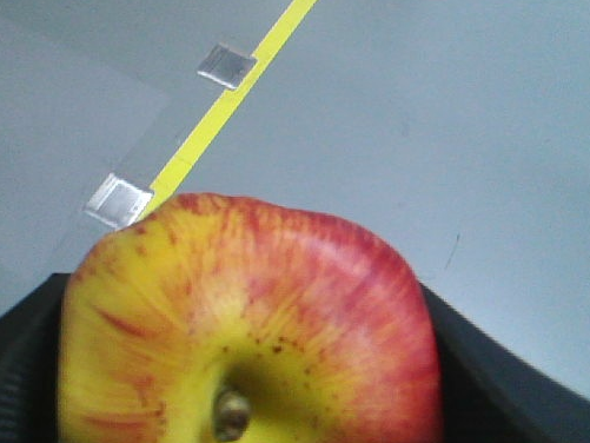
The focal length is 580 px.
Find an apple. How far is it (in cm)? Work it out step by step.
Position in the image: (249, 336)
Endpoints: (61, 334), (432, 334)
Span in pixels = 432 - 61 = 371 px
Physical span ~ 6.2 cm
Depth = focal length * physical span / span in pixels = 580 * 6.2 / 371 = 9.7 cm
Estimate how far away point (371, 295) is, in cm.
9.7
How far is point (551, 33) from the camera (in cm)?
149.3
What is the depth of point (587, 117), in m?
1.36
